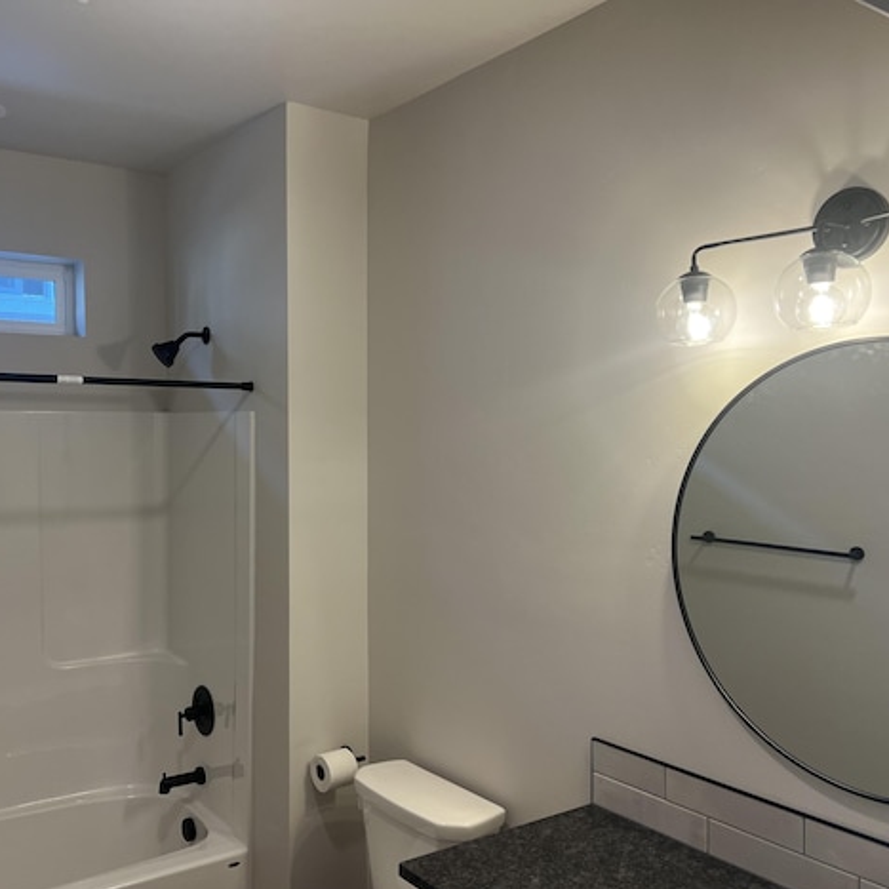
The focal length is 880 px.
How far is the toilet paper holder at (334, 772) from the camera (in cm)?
243.8
